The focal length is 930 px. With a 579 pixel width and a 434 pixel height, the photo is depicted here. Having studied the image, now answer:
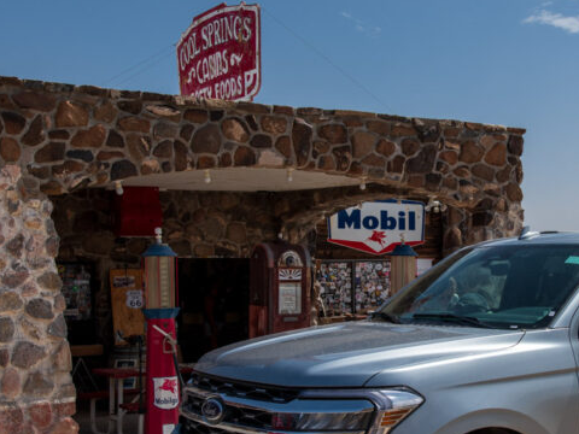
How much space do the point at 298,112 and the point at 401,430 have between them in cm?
589

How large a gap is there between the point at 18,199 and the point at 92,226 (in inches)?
163

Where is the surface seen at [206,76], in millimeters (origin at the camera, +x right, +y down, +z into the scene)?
(-1161, -2014, 13921)

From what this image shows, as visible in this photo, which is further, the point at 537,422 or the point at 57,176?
the point at 57,176

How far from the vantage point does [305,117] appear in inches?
379

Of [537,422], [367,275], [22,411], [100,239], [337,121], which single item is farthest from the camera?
[367,275]

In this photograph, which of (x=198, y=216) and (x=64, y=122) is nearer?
(x=64, y=122)

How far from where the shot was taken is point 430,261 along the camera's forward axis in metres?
15.9

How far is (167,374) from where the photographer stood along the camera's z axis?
885cm

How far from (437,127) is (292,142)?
71.0 inches

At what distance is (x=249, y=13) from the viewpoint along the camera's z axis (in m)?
13.1

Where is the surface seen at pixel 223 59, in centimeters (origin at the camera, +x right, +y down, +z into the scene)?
(-89, -219, 1349)

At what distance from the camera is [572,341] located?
4.62 metres

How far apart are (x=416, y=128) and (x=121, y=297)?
4743 millimetres

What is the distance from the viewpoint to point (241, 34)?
42.8 feet

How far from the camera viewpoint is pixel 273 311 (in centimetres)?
1133

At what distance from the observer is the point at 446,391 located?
419 centimetres

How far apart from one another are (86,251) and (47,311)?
4.09 m

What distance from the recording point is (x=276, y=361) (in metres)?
4.53

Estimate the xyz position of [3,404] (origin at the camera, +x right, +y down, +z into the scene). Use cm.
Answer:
(-237, 158, 813)

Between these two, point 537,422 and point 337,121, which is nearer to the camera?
point 537,422

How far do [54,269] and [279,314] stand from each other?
3398 mm

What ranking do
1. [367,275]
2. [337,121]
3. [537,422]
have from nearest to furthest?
[537,422]
[337,121]
[367,275]
